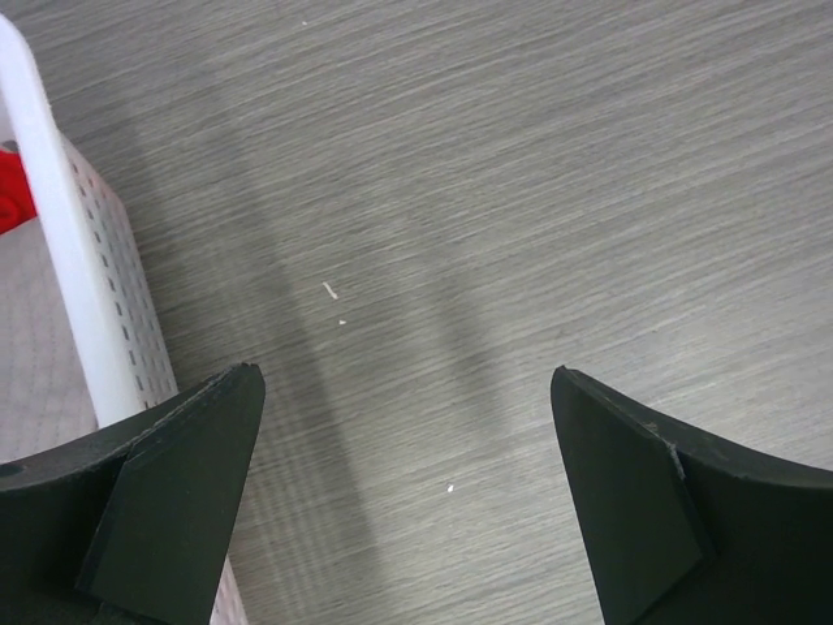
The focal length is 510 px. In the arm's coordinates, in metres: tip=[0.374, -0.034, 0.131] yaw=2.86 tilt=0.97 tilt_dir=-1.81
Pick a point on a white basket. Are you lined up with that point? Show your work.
White basket: pixel (120, 345)
Going straight down, the gripper lands at: (422, 370)
Offset right in the image ≈ -0.092 m
Offset up in the image ≈ 0.010 m
Image right, in the arm's axes = (cos(yaw), sin(yaw)) = (cos(2.86), sin(2.86)) = (-0.961, 0.278)
Image up, in the arm's axes = (-sin(yaw), cos(yaw)) = (-0.278, -0.961)
Move = offset right × image right + offset up × image up = -0.092 × (-0.961, 0.278) + 0.010 × (-0.278, -0.961) = (0.086, -0.035) m
Target = tip + move = (0.374, -0.034) + (0.086, -0.035) = (0.460, -0.069) m
Distance to move = √(0.086² + (-0.035)²) = 0.093 m
Lined up (within 0.02 m)? 0.093 ≥ 0.02, so no
